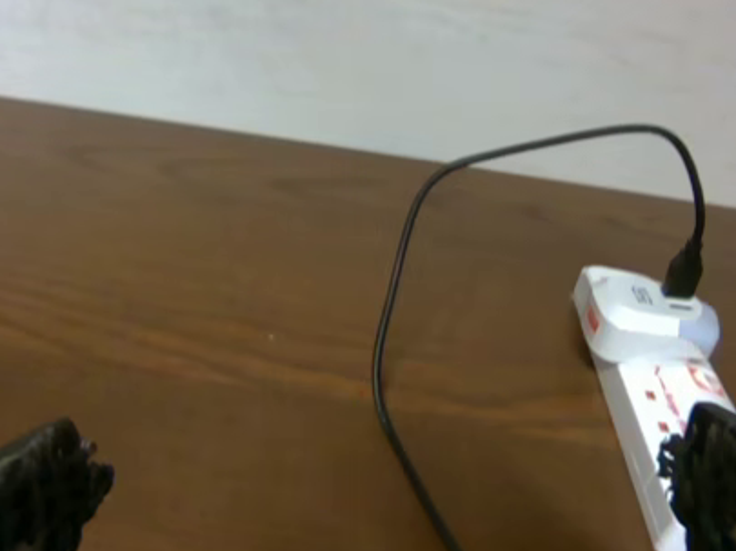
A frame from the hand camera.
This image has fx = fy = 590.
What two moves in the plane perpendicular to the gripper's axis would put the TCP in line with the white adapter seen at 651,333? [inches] 6.2 right, 4.2 down
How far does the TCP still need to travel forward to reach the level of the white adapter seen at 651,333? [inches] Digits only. 8.3
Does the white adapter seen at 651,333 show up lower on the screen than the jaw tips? no
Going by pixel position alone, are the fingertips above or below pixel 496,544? above
